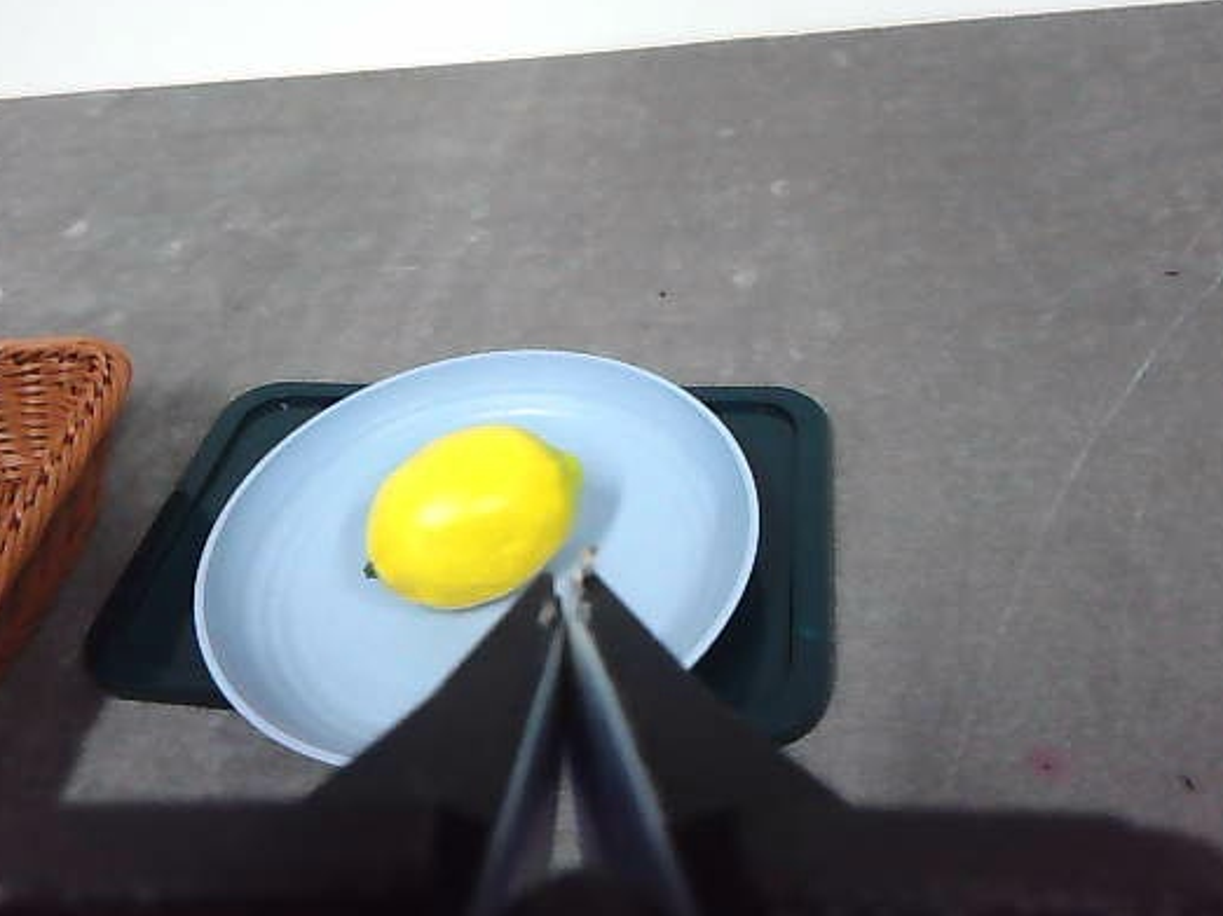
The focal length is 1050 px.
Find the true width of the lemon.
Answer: 61 millimeters.
